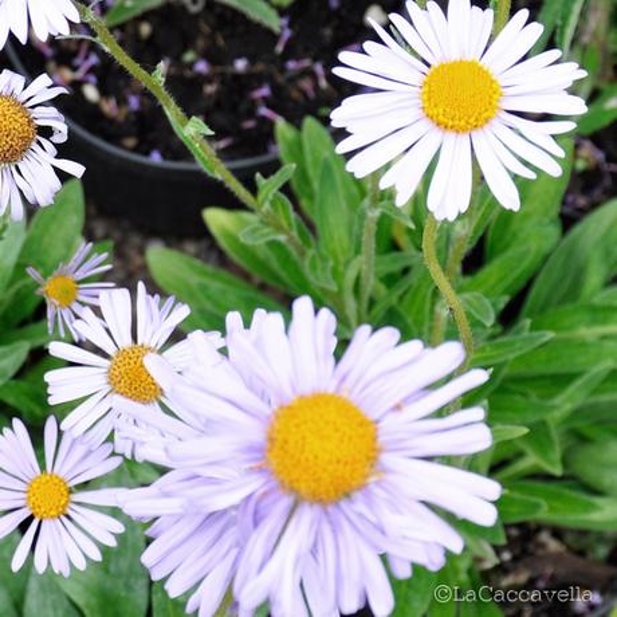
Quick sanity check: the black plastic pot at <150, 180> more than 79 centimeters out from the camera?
No
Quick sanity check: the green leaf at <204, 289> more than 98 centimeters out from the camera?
No
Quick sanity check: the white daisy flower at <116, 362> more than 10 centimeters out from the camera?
Yes
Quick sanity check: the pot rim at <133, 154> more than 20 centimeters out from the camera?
Yes
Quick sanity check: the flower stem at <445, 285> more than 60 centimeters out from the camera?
No
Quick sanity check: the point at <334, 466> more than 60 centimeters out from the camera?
No
